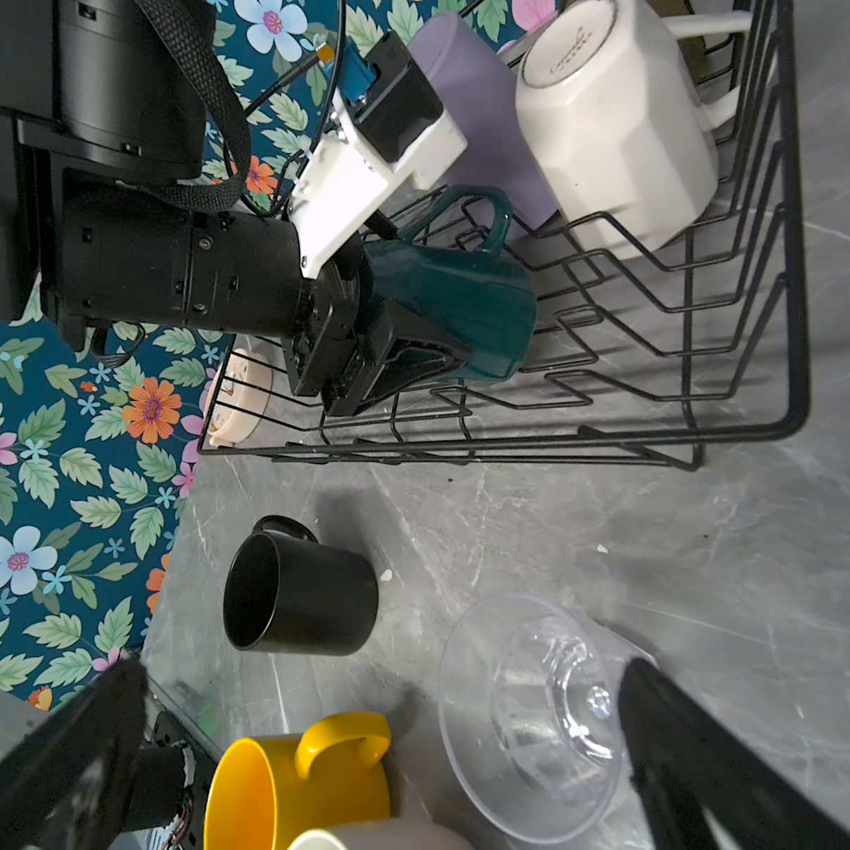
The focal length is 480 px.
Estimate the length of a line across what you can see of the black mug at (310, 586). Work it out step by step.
Physical size ≈ 12.3 cm
Endpoints: (226, 581), (377, 590)
Apparent size = √((377 − 226)² + (590 − 581)²) = 151 px
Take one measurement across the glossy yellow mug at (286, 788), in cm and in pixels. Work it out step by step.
Physical size ≈ 11.5 cm
Endpoints: (206, 809), (380, 764)
Apparent size = √((380 − 206)² + (809 − 764)²) = 180 px
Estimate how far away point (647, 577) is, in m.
0.26
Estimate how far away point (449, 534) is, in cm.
35.9
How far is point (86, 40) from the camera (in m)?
0.16
